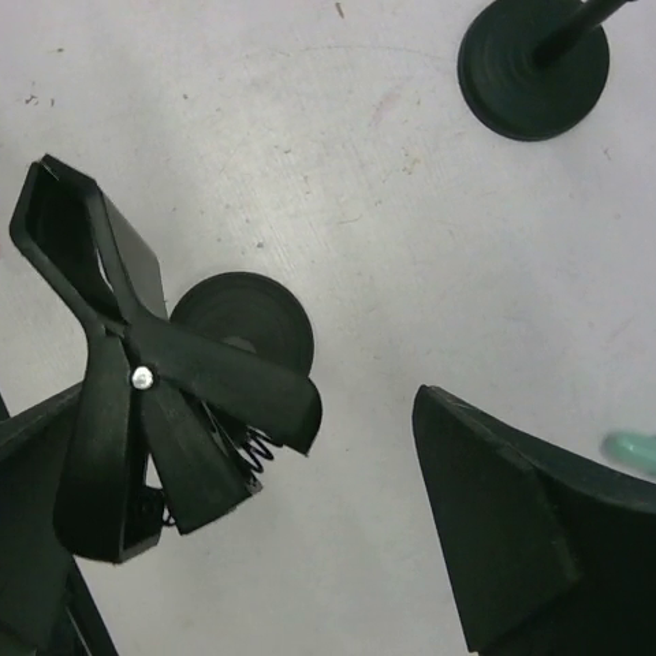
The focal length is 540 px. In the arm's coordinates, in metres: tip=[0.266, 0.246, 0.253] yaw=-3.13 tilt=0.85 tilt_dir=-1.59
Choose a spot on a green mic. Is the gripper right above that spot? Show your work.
Green mic: pixel (655, 455)
Where the gripper would land: (258, 393)
Offset right in the picture ≈ 0.290 m
Offset up in the picture ≈ -0.079 m
Picture right, in the arm's axes = (cos(yaw), sin(yaw)) = (cos(-3.13), sin(-3.13)) = (-1.000, -0.012)
Picture up, in the arm's axes = (-sin(yaw), cos(yaw)) = (0.012, -1.000)
Move = offset right × picture right + offset up × picture up = 0.290 × (-1.000, -0.012) + (-0.079) × (0.012, -1.000) = (-0.291, 0.076) m
New position = tip + move = (0.266, 0.246) + (-0.291, 0.076) = (-0.025, 0.322) m
Distance to move = √((-0.291)² + 0.076²) = 0.301 m
Lined up (within 0.02 m)? 0.301 ≥ 0.02, so no
